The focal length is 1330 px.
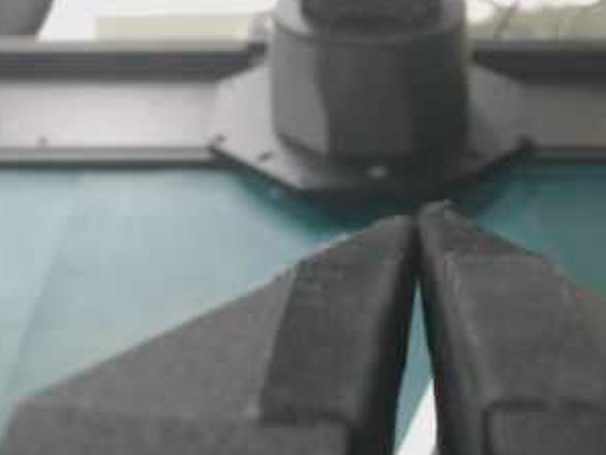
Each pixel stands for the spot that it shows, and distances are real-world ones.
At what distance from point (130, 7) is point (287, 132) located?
1.216 feet

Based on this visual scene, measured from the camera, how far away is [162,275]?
2.333 ft

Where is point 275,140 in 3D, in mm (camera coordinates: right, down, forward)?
(-17, -53, 808)

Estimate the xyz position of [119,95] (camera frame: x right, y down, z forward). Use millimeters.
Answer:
(-124, -90, 910)

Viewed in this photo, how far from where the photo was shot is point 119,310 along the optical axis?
0.683m

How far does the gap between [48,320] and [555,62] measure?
42.3cm

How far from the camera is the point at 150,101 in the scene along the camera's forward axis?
2.963 feet

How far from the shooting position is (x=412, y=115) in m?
0.771

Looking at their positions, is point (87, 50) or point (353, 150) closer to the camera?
point (353, 150)

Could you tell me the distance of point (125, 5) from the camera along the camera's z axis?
1.131m

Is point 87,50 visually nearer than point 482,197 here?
No

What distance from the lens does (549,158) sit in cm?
81.2

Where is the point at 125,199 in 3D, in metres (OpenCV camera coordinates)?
(-0.103, -0.016, 0.783)

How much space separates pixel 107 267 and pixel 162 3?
1.524ft

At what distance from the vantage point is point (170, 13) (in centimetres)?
111.6

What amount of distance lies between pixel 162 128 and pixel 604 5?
0.467 meters

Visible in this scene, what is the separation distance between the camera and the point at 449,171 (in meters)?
0.769

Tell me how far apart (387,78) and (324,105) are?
0.139 ft

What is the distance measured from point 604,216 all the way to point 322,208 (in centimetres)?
16.2

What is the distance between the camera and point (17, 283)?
0.708 meters
